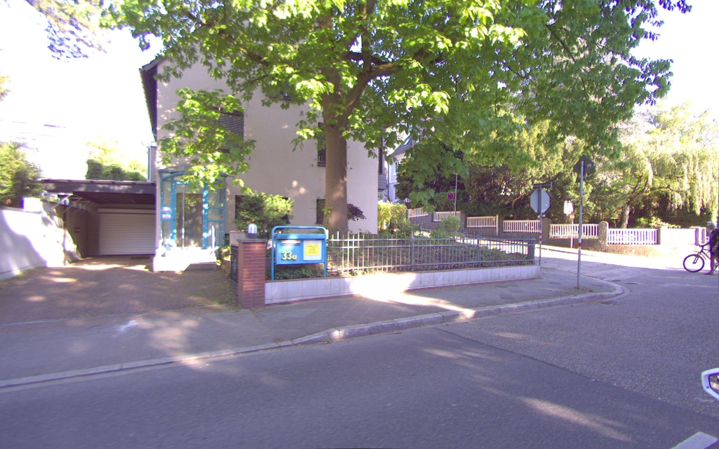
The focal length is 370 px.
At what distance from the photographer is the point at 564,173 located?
74.1 feet

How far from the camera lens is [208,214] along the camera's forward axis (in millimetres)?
14108

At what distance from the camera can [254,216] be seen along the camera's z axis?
24.5ft

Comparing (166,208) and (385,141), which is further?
(166,208)

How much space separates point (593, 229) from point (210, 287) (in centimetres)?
2176

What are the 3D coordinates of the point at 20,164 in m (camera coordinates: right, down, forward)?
(-20.14, -3.55, 21.73)

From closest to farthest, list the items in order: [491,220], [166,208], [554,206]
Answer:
[166,208] → [554,206] → [491,220]

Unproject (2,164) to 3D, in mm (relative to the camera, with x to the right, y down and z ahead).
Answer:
(-20589, -3460, 21078)

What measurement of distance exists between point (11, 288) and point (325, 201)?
7019 millimetres

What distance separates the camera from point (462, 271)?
9.50m

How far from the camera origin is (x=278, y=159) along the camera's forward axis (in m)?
15.2

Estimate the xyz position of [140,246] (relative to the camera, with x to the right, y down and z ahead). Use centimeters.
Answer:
(-1192, 98, 1985)

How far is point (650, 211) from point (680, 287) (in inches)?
869

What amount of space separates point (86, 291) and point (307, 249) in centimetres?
459

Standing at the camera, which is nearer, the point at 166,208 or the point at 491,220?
the point at 166,208

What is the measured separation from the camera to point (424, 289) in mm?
8543

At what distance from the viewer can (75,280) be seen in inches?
339

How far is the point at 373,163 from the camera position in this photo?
56.8ft

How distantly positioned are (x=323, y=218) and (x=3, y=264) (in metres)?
7.96

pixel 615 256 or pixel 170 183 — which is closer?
pixel 170 183

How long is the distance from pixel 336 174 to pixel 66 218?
12.7 meters

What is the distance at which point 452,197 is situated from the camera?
97.6 ft

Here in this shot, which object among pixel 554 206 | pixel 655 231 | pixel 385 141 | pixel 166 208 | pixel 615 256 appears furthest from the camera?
pixel 554 206
